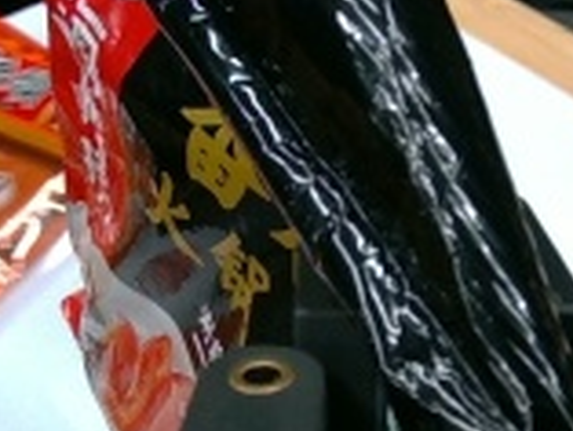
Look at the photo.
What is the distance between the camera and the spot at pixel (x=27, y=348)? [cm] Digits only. 38.7
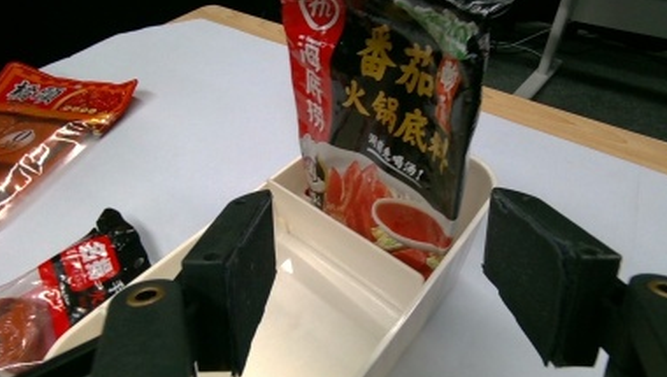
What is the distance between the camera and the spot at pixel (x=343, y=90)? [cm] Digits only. 20.2
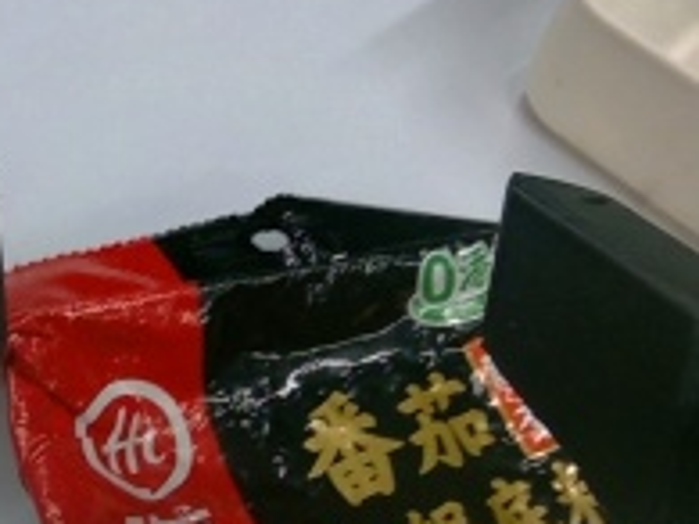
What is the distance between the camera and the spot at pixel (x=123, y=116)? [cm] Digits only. 23.7
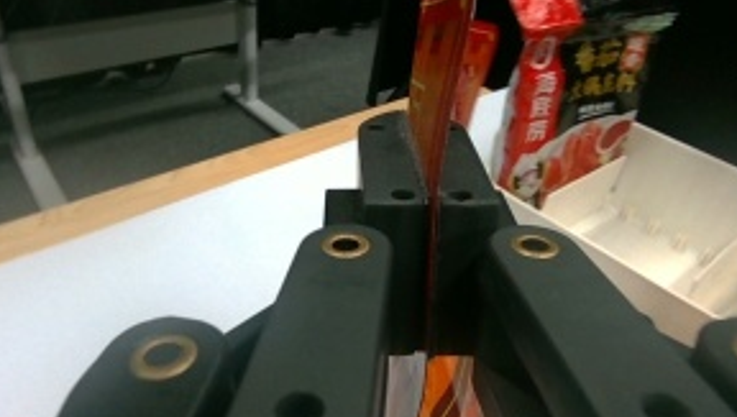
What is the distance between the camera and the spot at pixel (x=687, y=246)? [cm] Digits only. 49.2
